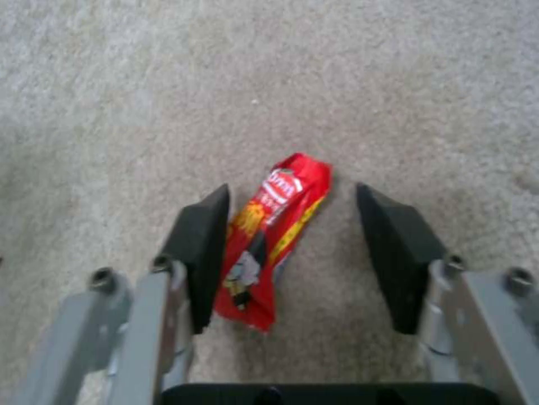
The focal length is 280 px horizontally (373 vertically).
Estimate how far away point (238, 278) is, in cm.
11.2
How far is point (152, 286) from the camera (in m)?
0.072
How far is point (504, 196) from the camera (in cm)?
12.0
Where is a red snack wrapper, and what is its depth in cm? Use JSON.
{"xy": [263, 235], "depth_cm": 11.8}
